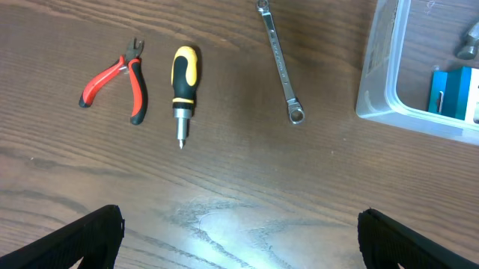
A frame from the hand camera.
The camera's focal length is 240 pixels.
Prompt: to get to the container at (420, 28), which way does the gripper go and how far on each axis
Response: right 22.0cm, then up 5.9cm, then forward 25.3cm

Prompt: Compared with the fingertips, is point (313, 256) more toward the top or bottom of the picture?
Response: bottom

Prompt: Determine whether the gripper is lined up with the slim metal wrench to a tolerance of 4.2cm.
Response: no

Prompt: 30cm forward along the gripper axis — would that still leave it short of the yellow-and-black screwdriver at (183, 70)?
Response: no

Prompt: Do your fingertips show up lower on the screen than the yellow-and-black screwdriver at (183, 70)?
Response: yes

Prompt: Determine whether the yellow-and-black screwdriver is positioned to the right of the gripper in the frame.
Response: no

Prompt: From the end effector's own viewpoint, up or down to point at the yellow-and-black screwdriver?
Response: up

